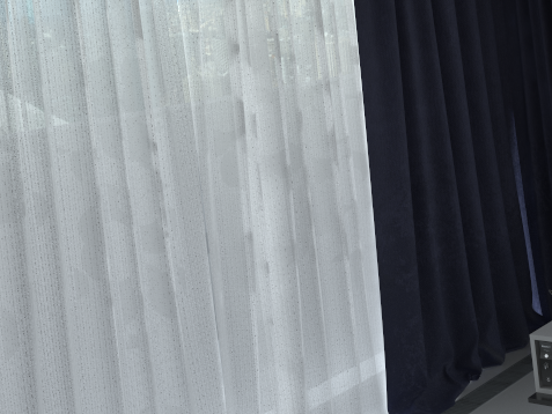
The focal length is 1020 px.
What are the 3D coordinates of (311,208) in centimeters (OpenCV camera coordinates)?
(13, 0, 376)

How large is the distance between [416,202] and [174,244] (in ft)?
4.42

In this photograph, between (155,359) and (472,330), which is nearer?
(155,359)

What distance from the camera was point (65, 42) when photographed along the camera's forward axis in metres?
2.91

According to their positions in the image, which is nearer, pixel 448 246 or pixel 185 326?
pixel 185 326

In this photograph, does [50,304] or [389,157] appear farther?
[389,157]

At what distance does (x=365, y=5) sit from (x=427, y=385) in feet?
5.09

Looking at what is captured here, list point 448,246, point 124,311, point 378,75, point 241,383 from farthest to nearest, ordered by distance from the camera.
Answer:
point 448,246, point 378,75, point 241,383, point 124,311

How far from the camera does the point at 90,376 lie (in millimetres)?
3078

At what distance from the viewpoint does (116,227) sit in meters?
3.12

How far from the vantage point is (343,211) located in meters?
3.85

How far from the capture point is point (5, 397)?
2868 millimetres

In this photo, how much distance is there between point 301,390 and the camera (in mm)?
3721

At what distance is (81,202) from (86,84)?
1.12ft

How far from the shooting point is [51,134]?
9.70 ft

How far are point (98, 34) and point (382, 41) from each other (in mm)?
1422

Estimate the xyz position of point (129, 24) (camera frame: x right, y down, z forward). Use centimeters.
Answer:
(-45, -55, 307)

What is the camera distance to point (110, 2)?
10.1ft

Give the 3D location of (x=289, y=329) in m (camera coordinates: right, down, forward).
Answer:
(0.05, 0.42, 3.69)

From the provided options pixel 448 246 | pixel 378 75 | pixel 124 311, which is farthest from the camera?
pixel 448 246

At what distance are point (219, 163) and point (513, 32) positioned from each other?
77.8 inches

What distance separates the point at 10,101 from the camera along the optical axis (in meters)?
2.75

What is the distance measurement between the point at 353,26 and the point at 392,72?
0.93 feet
